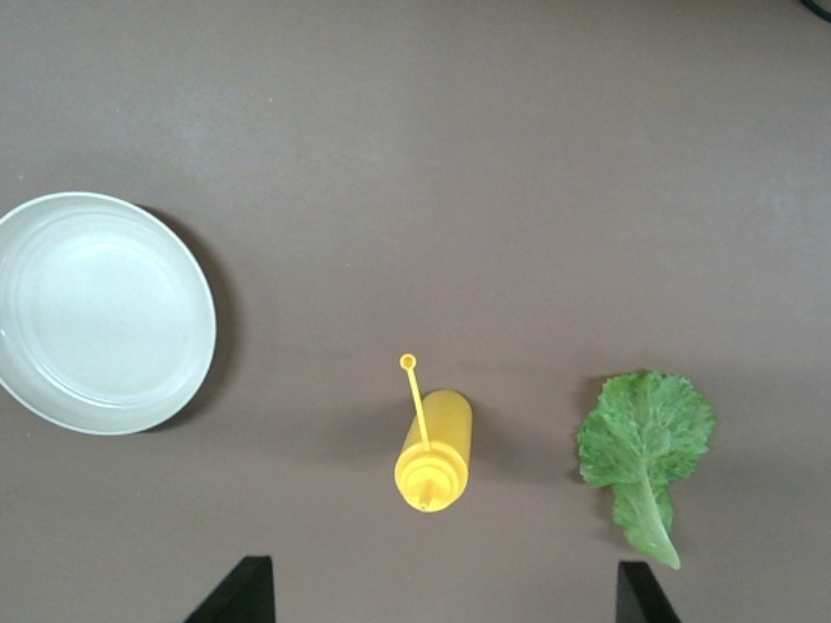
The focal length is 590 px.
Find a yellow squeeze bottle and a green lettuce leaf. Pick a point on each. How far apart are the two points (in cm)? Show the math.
Yellow squeeze bottle: pixel (432, 455), depth: about 37.6 cm
Green lettuce leaf: pixel (645, 432), depth: about 50.3 cm
Gap across the image: about 17.0 cm
Depth gap = 50.3 - 37.6 = 12.7 cm
Straight-line distance = sqrt(gap across the image^2 + depth gap^2) = sqrt(17.0^2 + 12.7^2) = 21.2 cm
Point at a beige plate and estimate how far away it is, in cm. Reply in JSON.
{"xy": [100, 313], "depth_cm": 49.0}
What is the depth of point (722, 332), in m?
0.504
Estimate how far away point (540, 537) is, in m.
0.543
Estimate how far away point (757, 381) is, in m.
0.513
